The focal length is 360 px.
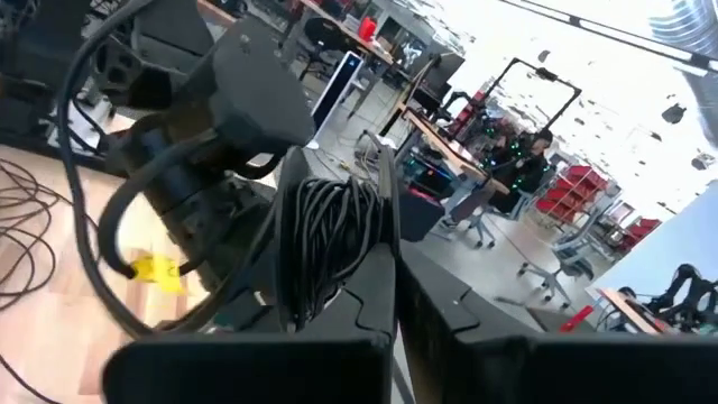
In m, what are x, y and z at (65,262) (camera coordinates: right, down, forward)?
(-0.309, 0.067, 0.379)

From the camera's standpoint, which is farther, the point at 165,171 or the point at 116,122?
the point at 116,122

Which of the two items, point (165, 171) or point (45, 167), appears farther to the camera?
point (45, 167)

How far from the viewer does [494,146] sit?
3376mm

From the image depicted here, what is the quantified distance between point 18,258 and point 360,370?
0.466 meters

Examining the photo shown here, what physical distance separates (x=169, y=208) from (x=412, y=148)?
3.397 metres

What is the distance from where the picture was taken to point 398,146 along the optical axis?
366.6 centimetres

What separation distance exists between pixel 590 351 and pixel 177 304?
18.11 inches

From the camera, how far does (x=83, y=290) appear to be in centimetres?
36.8

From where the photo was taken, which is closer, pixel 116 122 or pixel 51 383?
pixel 51 383

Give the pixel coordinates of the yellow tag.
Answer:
(155,269)

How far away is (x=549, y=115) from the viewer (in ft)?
10.967

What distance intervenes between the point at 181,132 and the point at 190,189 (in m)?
0.039

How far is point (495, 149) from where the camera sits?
3.368 metres

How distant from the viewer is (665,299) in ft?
7.998

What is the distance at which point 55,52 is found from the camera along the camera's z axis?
0.414 m

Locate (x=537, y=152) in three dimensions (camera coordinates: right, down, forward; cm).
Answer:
(165.5, -43.1, 329.7)

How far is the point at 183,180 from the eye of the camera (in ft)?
0.762
